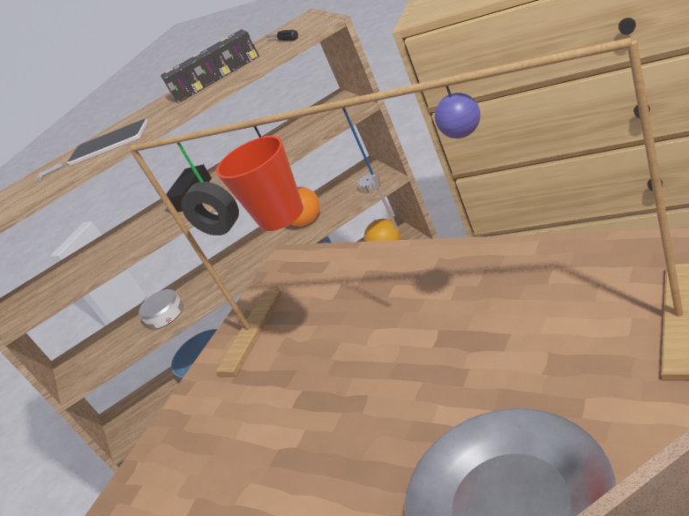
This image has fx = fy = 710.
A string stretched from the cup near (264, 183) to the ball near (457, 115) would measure 21cm.
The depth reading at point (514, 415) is 71cm.
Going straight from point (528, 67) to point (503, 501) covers 39cm.
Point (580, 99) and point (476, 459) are 84cm apart.
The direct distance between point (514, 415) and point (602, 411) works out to 8cm.
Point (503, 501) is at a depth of 66cm.
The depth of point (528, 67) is 61cm.
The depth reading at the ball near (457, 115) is 65cm.
